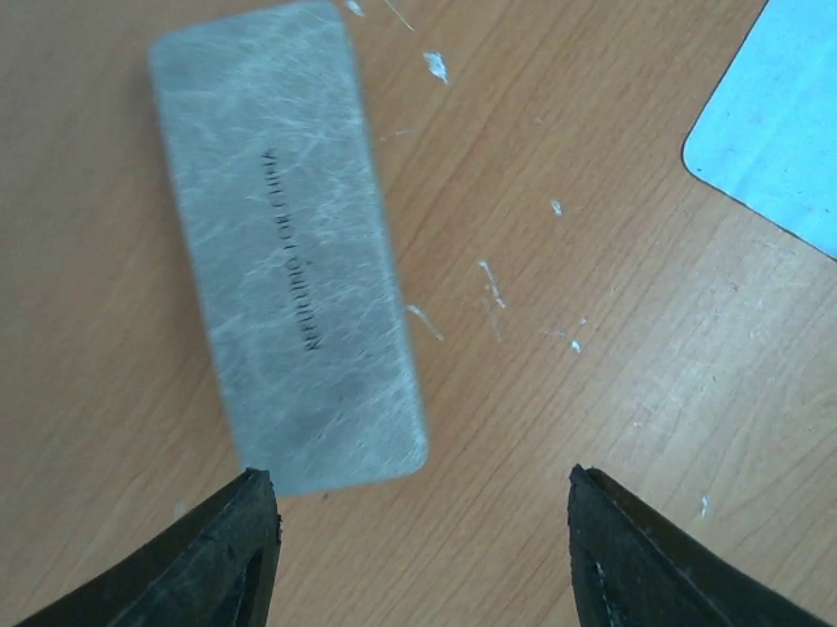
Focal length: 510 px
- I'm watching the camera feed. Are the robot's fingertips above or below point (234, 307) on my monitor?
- below
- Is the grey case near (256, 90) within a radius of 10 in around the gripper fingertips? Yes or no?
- yes
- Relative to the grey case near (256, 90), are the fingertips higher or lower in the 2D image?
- lower
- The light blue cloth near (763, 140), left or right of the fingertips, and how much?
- right: 12.9 cm
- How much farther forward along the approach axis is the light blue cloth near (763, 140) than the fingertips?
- around 13.1 cm
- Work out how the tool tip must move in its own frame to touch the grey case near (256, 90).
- left: 5.3 cm / up: 6.9 cm / forward: 10.6 cm
